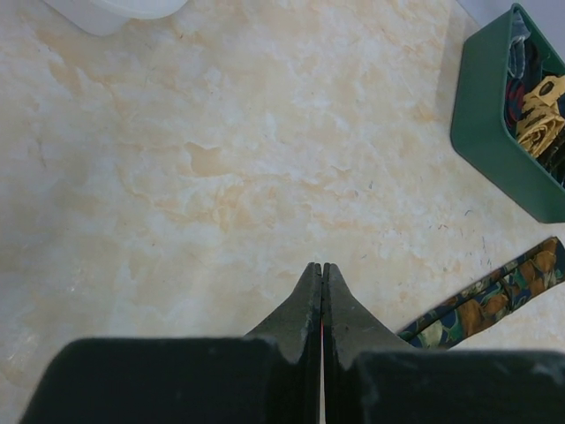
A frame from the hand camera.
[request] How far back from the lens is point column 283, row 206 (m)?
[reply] about 0.360 meters
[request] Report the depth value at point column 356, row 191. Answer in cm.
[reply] about 40.9 centimeters
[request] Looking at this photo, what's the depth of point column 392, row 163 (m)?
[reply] about 0.446 meters
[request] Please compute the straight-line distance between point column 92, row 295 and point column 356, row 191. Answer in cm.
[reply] about 26.3 centimeters
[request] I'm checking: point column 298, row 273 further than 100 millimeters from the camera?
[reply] yes
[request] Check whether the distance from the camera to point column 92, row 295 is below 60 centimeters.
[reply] yes
